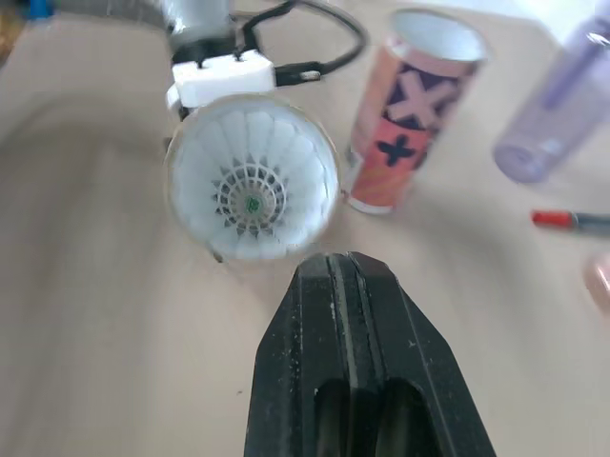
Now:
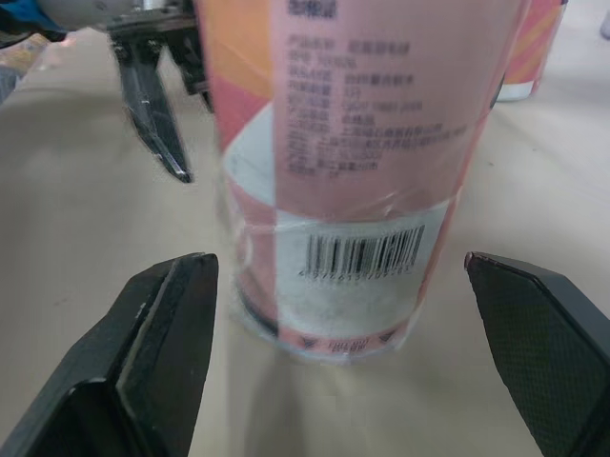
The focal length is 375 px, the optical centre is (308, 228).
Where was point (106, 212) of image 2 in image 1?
[52, 276]
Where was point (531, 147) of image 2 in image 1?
hidden
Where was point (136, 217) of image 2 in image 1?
[72, 285]
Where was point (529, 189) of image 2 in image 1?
hidden
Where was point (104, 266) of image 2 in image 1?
[45, 324]
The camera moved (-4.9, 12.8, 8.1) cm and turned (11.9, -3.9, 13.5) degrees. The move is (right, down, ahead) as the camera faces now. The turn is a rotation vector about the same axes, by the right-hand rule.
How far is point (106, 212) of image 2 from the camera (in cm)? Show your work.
In image 1: (52, 276)
Lens distortion: small
Without the rotation = (52, 276) rotated by (-11.9, 3.9, -13.5) degrees = (100, 412)
Disparity in y = 412 − 212 = 200 px
Pixels from centre = 412 − 228 = 184 px
Depth = (focal length × move down − pixels from centre × move ahead) / disparity = (375 × 12.8 − 184 × 8.1) / 200 = (4800 − 1490.4) / 200 = 3309.6 / 200 = 16.5 cm
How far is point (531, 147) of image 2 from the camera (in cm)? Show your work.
In image 1: hidden, so can't triangulate
Depth by eye ≈ 19.6 cm
